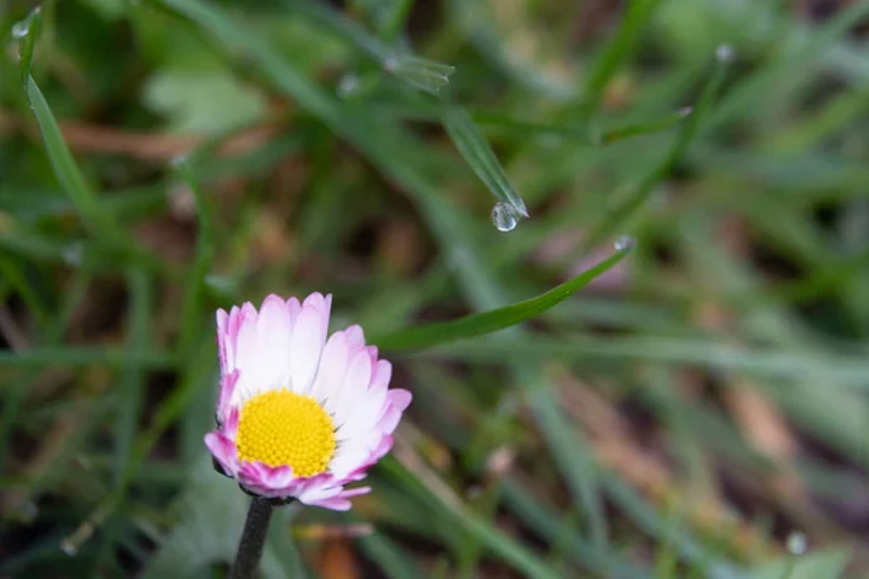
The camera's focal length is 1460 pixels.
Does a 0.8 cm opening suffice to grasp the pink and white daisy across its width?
No

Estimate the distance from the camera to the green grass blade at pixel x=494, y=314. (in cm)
About 13.4 cm

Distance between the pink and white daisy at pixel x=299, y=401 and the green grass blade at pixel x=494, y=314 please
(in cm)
About 2.1 cm

